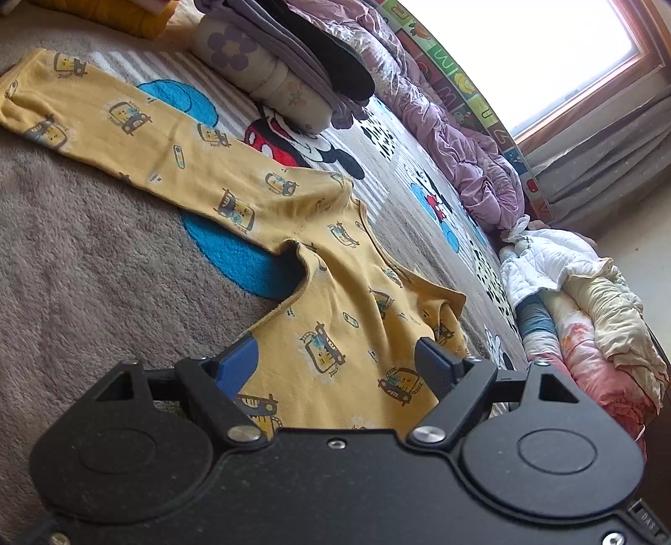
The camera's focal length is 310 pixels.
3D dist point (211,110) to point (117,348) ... 22.6 centimeters
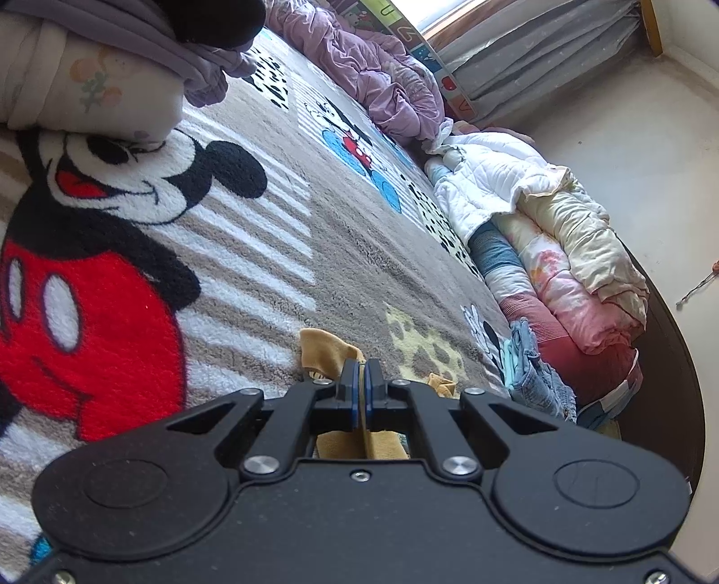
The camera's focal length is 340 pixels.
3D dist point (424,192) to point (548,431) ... 92.0 centimeters
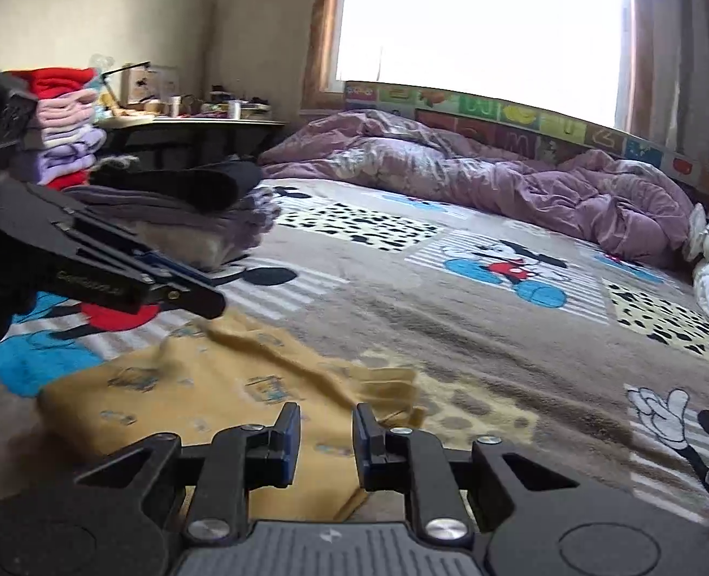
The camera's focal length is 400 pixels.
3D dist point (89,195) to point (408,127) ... 132.1 centimeters
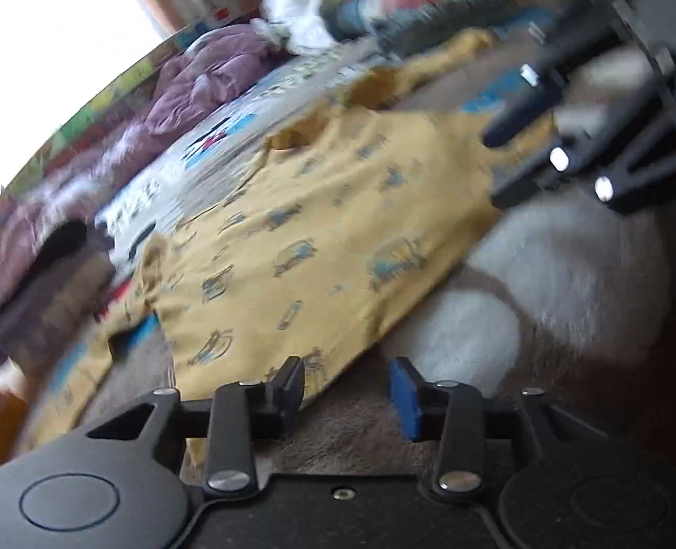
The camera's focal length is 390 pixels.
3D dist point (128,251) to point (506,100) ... 54.5 centimeters
